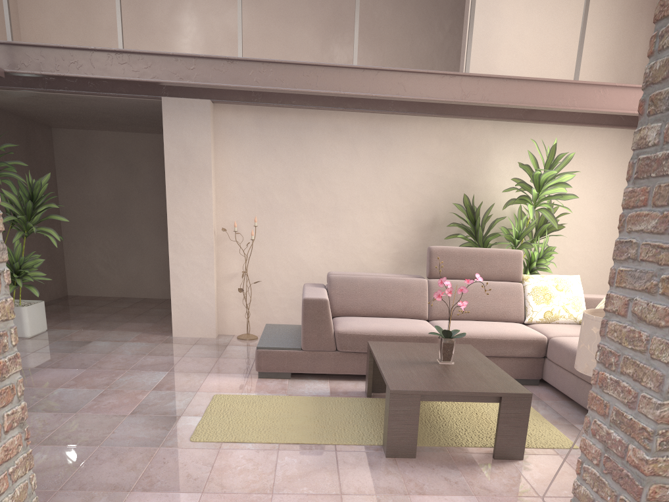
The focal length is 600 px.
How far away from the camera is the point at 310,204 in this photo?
5802 mm

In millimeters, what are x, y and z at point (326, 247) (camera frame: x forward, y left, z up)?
(5827, 74, 27)

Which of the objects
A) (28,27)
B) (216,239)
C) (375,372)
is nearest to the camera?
(375,372)

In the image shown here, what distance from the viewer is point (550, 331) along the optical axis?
175 inches

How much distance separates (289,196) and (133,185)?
316 centimetres

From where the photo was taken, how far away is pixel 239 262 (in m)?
5.80

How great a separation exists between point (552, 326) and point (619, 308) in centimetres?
305

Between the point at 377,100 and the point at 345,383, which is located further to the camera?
the point at 377,100

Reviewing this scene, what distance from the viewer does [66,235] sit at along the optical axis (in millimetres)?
8104

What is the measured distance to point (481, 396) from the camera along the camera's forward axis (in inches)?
111

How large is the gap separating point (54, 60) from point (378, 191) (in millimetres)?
2726

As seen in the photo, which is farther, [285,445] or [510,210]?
[510,210]

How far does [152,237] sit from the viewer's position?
26.7 feet

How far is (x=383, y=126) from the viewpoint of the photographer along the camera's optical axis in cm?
580

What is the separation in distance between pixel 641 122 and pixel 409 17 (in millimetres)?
6147

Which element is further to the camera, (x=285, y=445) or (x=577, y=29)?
(x=577, y=29)

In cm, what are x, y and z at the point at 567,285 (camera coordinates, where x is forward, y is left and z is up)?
(488, -189, -27)

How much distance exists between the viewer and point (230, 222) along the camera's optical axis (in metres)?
5.78

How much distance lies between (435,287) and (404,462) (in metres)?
2.28

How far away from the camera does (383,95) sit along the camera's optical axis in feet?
16.6

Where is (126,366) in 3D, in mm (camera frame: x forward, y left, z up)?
(4438, 1554, -843)

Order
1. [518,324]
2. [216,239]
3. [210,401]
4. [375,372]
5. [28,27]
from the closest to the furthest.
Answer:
[210,401]
[375,372]
[518,324]
[216,239]
[28,27]

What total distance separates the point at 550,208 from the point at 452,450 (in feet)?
10.2
